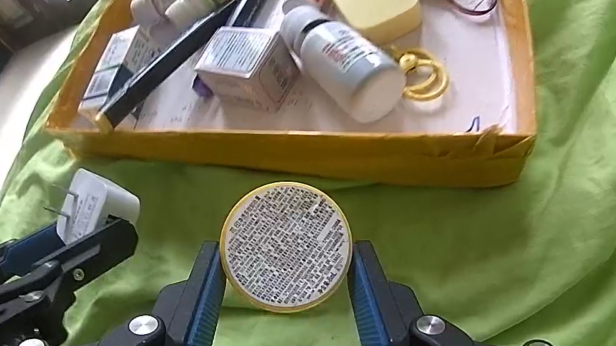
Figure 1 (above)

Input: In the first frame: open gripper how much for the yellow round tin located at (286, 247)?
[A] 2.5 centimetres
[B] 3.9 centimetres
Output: B
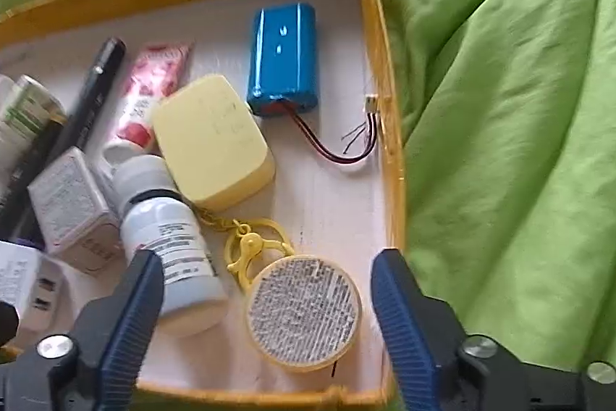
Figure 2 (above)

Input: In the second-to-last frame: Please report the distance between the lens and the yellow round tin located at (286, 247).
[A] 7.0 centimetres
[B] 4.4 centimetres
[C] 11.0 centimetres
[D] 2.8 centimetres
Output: C
